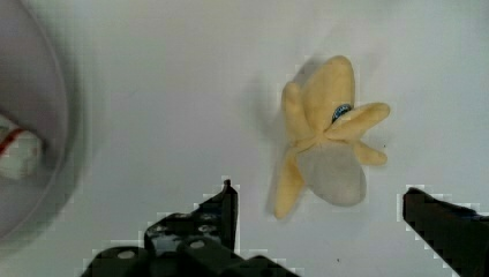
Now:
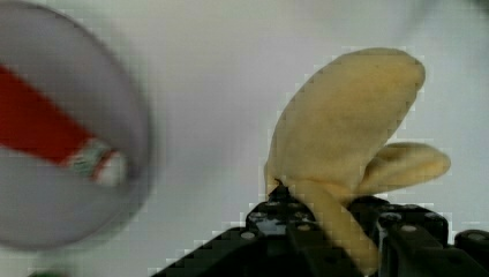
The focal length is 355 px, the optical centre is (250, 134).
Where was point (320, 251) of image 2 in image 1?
on the gripper
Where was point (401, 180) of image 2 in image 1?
moved
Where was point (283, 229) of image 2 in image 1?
on the gripper
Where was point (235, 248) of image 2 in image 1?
on the gripper
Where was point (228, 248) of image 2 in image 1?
on the gripper
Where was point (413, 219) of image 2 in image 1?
on the gripper
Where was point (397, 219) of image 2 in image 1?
on the gripper
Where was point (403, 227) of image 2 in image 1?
on the gripper
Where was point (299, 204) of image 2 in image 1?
on the gripper
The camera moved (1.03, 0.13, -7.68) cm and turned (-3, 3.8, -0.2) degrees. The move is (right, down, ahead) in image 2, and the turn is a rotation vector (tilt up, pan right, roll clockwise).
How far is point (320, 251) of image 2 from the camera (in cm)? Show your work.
Match in image 1: it moves with the camera, so can't triangulate
Depth: about 9.1 cm
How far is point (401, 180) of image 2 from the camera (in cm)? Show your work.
Match in image 1: it moved, so can't triangulate
Depth: about 17.5 cm
